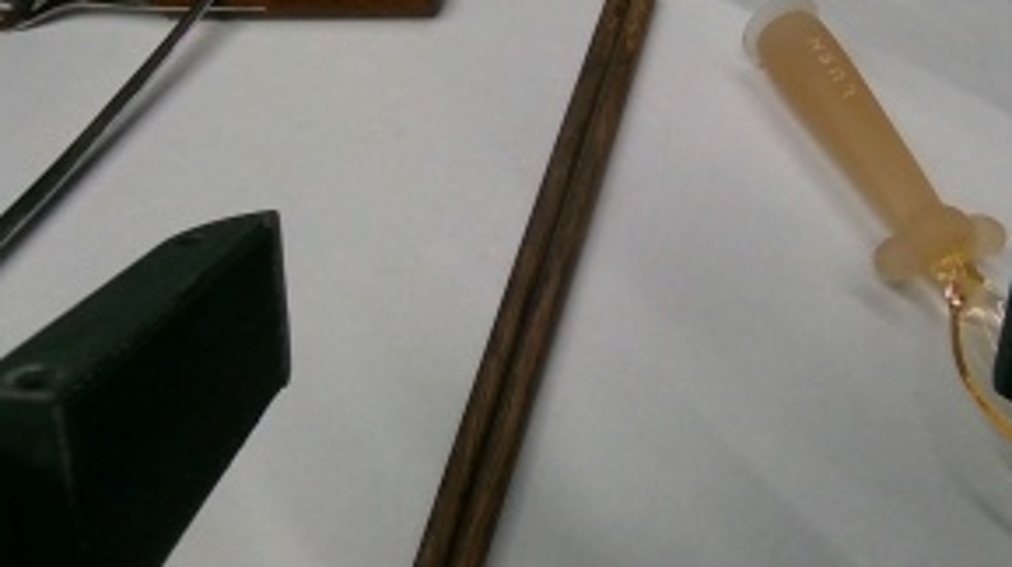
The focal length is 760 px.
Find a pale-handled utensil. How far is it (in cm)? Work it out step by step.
Position in the image: (943, 239)
Edges: (876, 268), (955, 210)
Span in the image = sqrt((955 - 876)^2 + (268 - 210)^2) = 98 px
True span: about 2.0 cm
Distance = focal length * true span / span in the image = 760 * 2.0 / 98 = 15.5 cm
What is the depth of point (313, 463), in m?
0.145
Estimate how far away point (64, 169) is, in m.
0.206
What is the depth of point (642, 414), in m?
0.144
